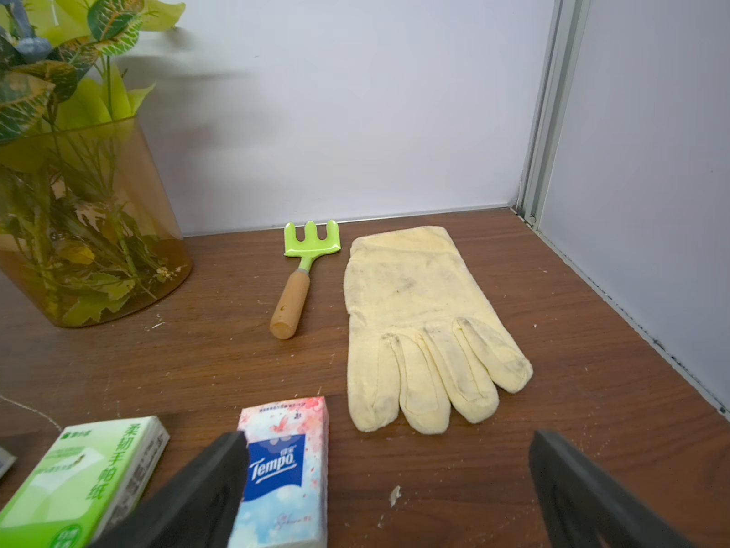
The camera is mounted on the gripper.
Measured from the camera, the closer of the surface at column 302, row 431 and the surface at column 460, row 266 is the surface at column 302, row 431.
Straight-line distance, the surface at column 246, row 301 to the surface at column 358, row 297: 13.4 cm.
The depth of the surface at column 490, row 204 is 50.8 cm.
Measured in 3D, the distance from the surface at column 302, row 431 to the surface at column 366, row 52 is 42.7 cm.
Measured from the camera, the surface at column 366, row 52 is 40.8 cm away.
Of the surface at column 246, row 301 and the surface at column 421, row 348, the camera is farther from the surface at column 246, row 301.
